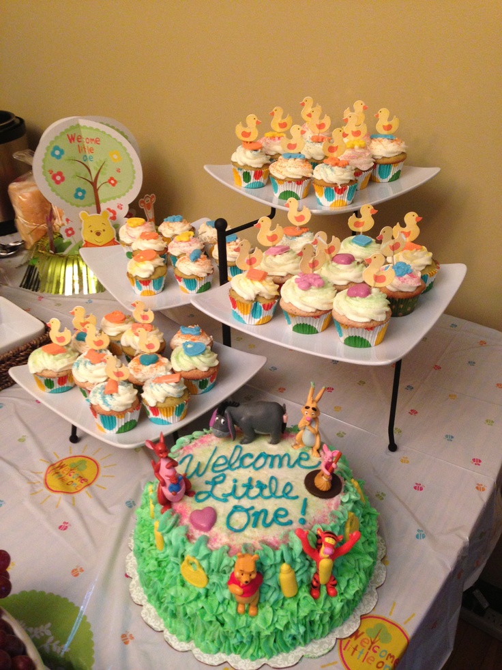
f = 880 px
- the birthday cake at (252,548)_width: 24.1 centimeters
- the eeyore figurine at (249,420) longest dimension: 7.9 centimeters
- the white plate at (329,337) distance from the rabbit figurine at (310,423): 13.2 centimeters
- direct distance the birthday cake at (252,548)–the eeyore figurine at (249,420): 14.6 centimeters
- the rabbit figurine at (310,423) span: 7.7 centimeters
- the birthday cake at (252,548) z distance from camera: 82.7 centimeters
